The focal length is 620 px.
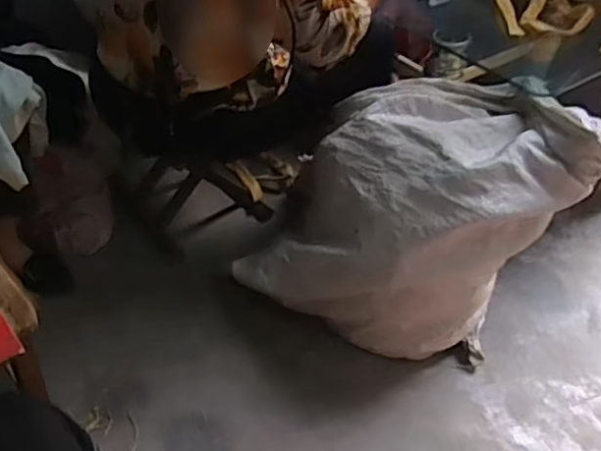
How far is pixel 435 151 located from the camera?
1080 millimetres

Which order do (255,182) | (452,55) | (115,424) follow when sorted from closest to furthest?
(115,424), (452,55), (255,182)

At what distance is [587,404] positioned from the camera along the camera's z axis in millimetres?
1266

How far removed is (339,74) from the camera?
1.366m

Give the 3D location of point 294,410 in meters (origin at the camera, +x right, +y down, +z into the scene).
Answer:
(-0.013, 0.344, 1.144)

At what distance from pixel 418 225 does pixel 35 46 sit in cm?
102.7

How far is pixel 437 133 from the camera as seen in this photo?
3.587 ft

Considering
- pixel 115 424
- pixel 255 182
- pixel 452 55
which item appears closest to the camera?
pixel 115 424

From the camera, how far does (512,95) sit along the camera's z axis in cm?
119.7

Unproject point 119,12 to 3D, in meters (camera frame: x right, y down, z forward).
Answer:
(-0.322, -0.378, 1.084)

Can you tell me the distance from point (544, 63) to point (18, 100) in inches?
46.08

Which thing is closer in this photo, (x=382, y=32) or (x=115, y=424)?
(x=115, y=424)

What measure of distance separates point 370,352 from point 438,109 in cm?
47.9

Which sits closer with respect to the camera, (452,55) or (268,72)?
(268,72)

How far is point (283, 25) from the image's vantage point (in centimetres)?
103.8

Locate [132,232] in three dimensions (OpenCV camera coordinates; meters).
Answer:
(-0.396, 0.016, 1.416)

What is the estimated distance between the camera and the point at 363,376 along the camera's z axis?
3.998 ft

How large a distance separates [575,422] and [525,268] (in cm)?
39.2

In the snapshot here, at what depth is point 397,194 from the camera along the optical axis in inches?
42.53

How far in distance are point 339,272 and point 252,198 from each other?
1.477 feet

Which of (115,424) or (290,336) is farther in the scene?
(290,336)

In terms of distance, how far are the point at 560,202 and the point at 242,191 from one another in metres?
0.709

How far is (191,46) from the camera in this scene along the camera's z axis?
106.4cm
